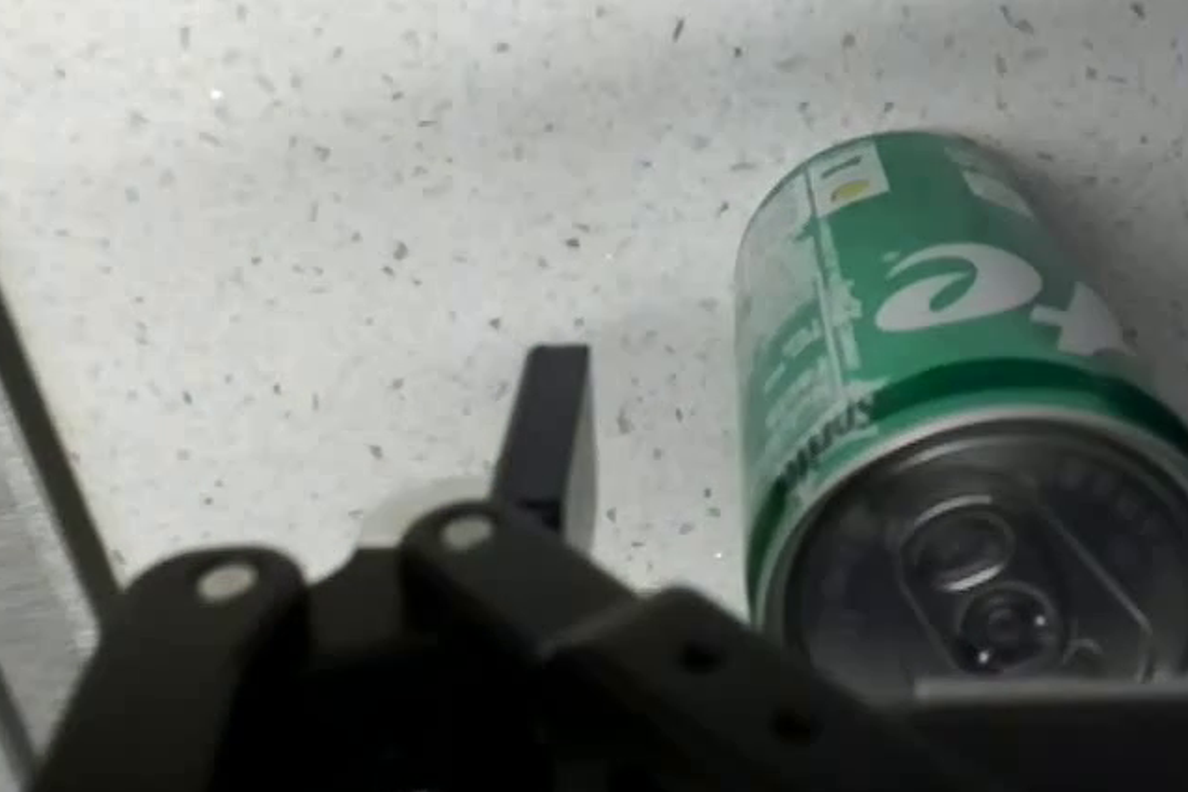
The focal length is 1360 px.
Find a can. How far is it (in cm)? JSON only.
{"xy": [984, 496], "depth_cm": 14.4}
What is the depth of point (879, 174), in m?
0.211
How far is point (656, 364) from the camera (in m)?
0.253
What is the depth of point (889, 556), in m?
0.146
